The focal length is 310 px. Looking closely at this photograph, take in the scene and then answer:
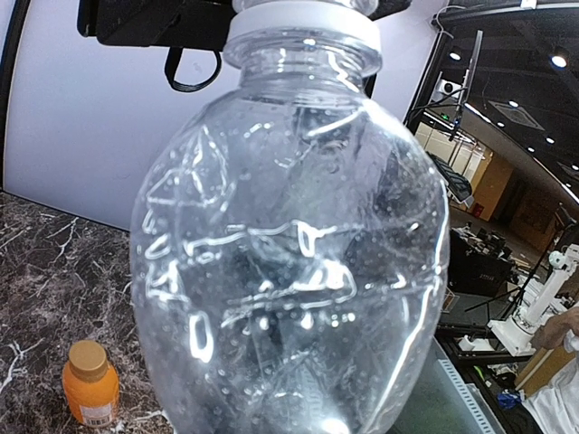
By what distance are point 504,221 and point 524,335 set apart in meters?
4.580

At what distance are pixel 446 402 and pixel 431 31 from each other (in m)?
0.847

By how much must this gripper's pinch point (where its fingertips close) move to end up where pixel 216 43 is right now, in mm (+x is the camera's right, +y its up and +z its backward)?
(-30, 127, -21)

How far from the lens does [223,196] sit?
2.49 inches

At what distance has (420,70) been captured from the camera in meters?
0.655

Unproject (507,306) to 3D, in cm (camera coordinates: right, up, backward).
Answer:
(263.1, -102.5, -287.5)

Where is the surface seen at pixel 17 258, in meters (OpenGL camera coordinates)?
(-0.487, -0.073, -0.424)

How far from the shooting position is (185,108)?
0.632m

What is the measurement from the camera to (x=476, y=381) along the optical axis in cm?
57.2

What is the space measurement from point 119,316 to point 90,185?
39.9 cm

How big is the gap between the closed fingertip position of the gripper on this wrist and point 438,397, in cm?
59.6

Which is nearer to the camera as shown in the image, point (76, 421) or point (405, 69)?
point (76, 421)

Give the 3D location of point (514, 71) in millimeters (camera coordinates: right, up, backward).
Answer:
(3413, 2154, -3319)

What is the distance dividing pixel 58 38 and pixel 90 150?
0.970 ft

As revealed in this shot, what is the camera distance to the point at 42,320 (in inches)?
13.81

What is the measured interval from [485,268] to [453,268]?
1.438 ft

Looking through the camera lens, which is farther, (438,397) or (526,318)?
(526,318)

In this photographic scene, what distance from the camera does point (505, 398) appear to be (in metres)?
1.554

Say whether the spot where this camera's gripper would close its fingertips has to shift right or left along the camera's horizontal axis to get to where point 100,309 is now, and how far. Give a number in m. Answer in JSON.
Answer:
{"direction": "left", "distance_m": 0.295}

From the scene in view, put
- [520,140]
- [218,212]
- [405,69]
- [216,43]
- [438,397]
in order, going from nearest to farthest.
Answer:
[218,212], [216,43], [438,397], [405,69], [520,140]

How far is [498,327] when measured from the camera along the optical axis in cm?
75.0

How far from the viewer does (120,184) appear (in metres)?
0.681

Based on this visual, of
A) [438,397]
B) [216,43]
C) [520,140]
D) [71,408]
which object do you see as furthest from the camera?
[520,140]

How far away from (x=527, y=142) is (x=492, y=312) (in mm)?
3064

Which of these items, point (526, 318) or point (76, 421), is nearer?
point (76, 421)

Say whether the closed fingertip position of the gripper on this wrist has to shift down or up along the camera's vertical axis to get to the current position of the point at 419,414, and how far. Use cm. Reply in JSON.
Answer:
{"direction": "down", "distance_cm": 29.9}

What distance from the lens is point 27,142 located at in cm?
59.2
